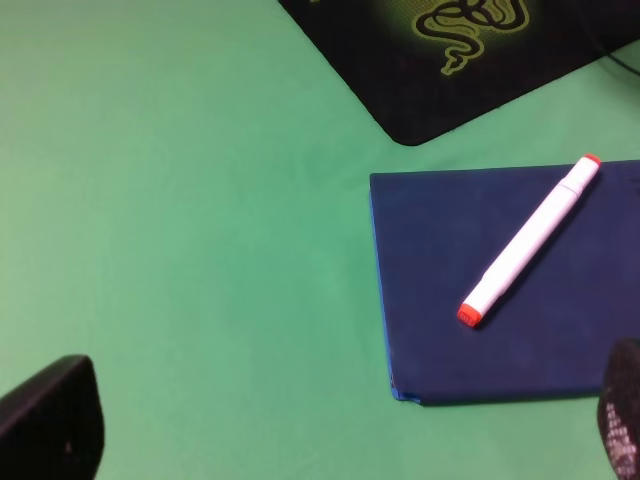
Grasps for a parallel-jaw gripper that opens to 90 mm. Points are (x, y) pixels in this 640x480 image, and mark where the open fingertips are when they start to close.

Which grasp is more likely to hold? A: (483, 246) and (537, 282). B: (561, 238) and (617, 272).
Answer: A

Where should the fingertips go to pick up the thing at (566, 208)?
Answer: [[506, 220], [559, 253]]

